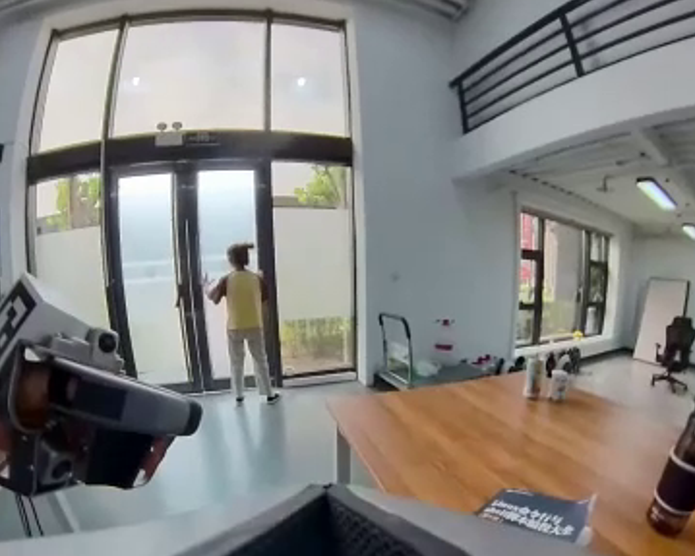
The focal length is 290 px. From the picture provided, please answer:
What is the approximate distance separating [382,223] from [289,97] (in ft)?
5.845

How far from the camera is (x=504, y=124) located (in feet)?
8.816

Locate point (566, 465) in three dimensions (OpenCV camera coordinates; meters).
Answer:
(0.529, 0.407, 0.508)

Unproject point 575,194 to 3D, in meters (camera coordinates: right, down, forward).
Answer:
(3.732, -1.530, 4.273)

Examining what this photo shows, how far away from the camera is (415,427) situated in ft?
2.466

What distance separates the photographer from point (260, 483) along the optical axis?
56.64 inches

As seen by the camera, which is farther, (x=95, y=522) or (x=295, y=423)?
(x=295, y=423)

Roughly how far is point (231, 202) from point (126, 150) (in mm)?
1247

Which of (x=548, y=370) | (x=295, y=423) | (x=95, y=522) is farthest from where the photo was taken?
(x=548, y=370)

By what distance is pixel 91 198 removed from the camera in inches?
96.90

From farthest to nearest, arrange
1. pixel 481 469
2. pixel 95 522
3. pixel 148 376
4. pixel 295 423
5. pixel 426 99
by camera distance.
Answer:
1. pixel 426 99
2. pixel 148 376
3. pixel 295 423
4. pixel 95 522
5. pixel 481 469

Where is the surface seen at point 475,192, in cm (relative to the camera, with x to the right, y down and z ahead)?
(159.2, -110.7, 361.3)

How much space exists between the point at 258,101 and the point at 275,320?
95.22 inches

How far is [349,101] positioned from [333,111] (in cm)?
21.9

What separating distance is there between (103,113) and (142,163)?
80.4 centimetres

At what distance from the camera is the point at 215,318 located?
9.397ft

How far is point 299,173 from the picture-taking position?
10.550 feet

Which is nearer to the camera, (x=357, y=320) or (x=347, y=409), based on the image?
(x=347, y=409)

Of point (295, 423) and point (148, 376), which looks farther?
point (148, 376)

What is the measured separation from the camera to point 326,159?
325.0cm

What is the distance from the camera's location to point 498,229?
3.744m

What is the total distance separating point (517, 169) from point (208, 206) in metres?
3.741

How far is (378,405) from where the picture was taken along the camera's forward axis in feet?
2.971
